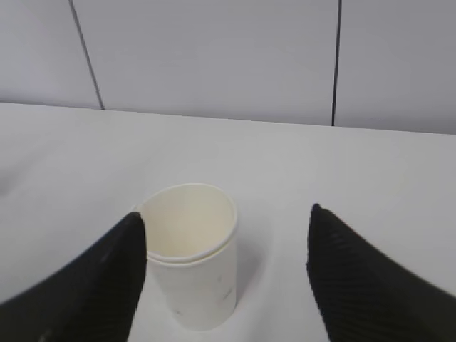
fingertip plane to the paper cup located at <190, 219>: 12.3 cm
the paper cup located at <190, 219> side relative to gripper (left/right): left
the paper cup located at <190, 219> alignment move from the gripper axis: left by 2.5 cm, down by 7.8 cm
